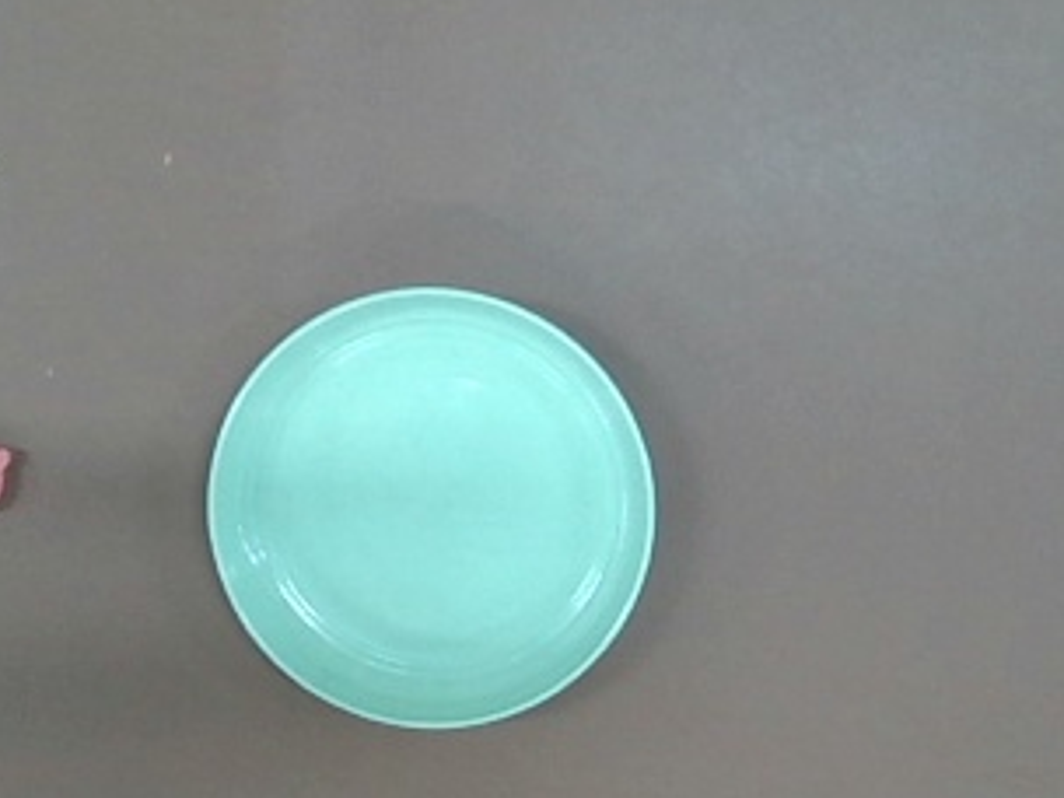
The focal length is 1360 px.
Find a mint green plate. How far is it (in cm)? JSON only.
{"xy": [435, 488], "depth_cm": 62.0}
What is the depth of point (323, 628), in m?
0.627
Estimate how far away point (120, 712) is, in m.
0.646
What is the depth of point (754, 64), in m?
0.587
